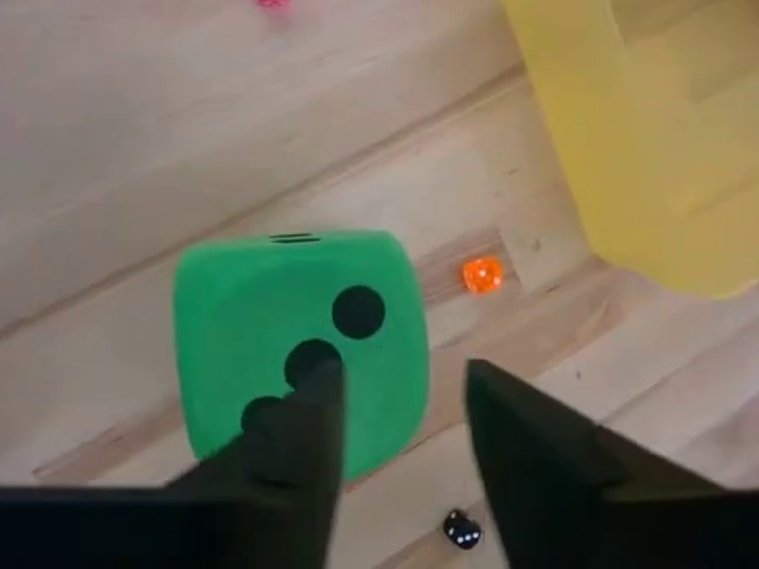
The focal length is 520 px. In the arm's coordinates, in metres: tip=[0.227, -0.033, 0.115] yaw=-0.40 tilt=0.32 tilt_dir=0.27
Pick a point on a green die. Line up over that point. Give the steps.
Green die: pixel (289, 298)
Going straight down, the gripper lands at: (356, 328)
Offset right in the picture: about -0.020 m
Offset up in the picture: about 0.009 m
Picture right, in the arm's axes = (cos(yaw), sin(yaw)) = (cos(-0.40), sin(-0.40)) = (0.921, -0.389)
Picture up, in the arm's axes = (-sin(yaw), cos(yaw)) = (0.389, 0.921)
Move = offset right * picture right + offset up * picture up = -0.020 * (0.921, -0.389) + 0.009 * (0.389, 0.921) = (-0.015, 0.016) m
New position = tip + move = (0.227, -0.033) + (-0.015, 0.016) = (0.212, -0.017) m
Distance to move = sqrt((-0.015)^2 + 0.016^2) = 0.022 m
Lined up to begin with (within 0.02 m)? 0.022 >= 0.02, so no
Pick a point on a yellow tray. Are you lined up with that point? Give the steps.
Yellow tray: pixel (701, 91)
Going straight down, the gripper lands at: (356, 328)
Offset right in the picture: about 0.210 m
Offset up in the picture: about 0.097 m
Picture right, in the arm's axes = (cos(yaw), sin(yaw)) = (cos(-0.40), sin(-0.40)) = (0.921, -0.389)
Picture up, in the arm's axes = (-sin(yaw), cos(yaw)) = (0.389, 0.921)
Move = offset right * picture right + offset up * picture up = 0.210 * (0.921, -0.389) + 0.097 * (0.389, 0.921) = (0.231, 0.008) m
New position = tip + move = (0.227, -0.033) + (0.231, 0.008) = (0.458, -0.025) m
Distance to move = sqrt(0.231^2 + 0.008^2) = 0.231 m
Lined up (within 0.02 m)? 0.231 >= 0.02, so no
